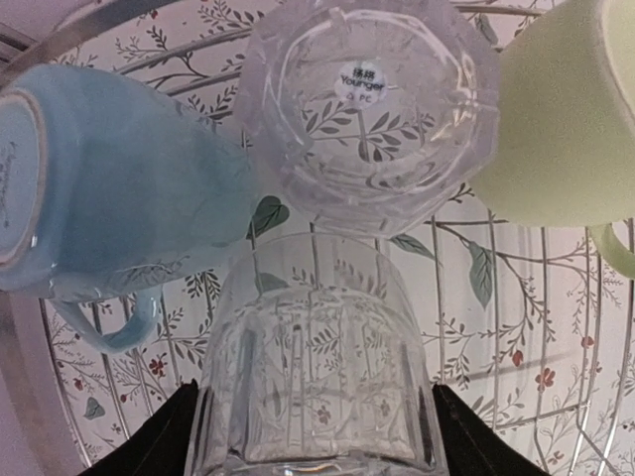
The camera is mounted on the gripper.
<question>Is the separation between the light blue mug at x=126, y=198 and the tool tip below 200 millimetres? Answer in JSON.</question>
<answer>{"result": true}</answer>
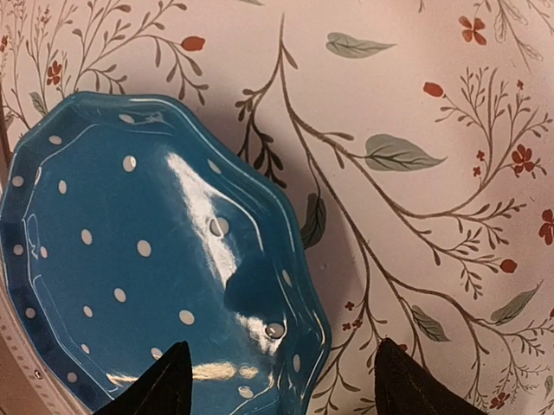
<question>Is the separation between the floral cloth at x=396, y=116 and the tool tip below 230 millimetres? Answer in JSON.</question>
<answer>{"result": true}</answer>
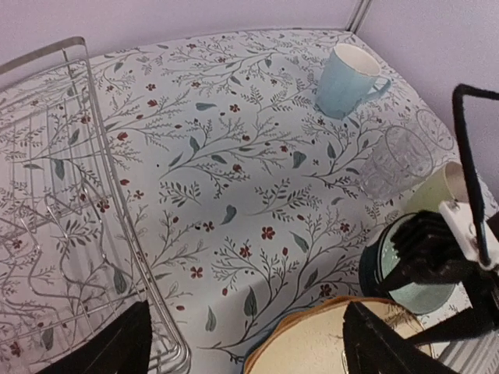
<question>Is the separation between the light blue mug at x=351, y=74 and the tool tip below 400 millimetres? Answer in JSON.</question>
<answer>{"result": true}</answer>
